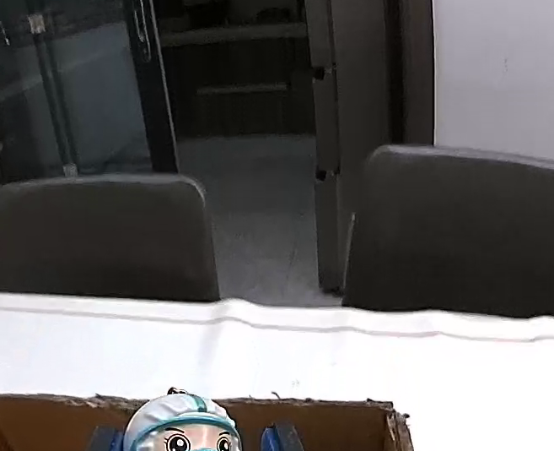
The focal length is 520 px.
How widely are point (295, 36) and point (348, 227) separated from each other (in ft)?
5.700

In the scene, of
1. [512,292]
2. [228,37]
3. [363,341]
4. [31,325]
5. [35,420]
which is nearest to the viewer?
[35,420]

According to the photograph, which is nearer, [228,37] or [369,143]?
[369,143]

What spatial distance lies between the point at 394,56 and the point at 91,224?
3.376 ft

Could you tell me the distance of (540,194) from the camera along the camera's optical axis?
0.659 meters

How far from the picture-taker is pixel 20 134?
1566 mm

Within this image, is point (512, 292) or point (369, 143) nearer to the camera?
point (512, 292)

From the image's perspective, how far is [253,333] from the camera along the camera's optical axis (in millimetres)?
536

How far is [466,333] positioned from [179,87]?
304.1cm

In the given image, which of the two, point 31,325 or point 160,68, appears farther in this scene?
point 160,68

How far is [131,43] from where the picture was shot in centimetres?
136.9

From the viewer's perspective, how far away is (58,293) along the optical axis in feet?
2.207

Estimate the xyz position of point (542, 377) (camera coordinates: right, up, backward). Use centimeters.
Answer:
(26.6, -13.6, -44.8)

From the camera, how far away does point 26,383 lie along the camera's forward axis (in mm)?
474

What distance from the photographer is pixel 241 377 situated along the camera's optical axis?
0.478m

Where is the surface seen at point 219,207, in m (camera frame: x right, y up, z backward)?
(-0.273, 0.088, -2.491)

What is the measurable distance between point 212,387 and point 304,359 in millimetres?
95

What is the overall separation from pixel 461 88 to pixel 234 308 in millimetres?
932

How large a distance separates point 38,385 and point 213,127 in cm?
300.2

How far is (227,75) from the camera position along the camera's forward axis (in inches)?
125.79

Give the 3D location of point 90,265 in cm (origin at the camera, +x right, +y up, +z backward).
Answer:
(-24.8, -5.1, -66.3)

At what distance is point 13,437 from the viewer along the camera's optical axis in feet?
0.855

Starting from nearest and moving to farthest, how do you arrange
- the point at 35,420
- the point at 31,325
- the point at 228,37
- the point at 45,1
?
1. the point at 35,420
2. the point at 31,325
3. the point at 45,1
4. the point at 228,37
